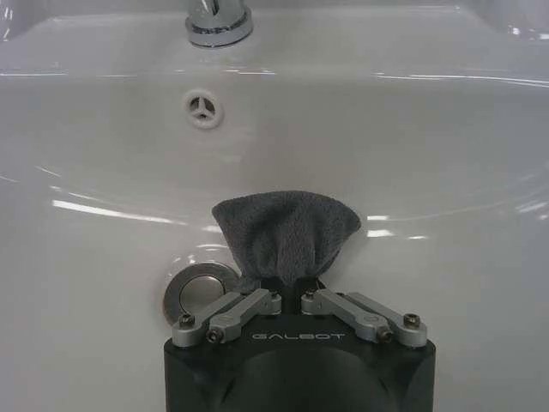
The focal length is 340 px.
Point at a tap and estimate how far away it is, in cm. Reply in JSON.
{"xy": [219, 21], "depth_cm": 22.6}
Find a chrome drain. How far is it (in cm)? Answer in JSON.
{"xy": [196, 286], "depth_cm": 26.2}
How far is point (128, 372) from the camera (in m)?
0.230
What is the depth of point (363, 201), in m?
0.257
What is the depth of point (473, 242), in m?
0.244
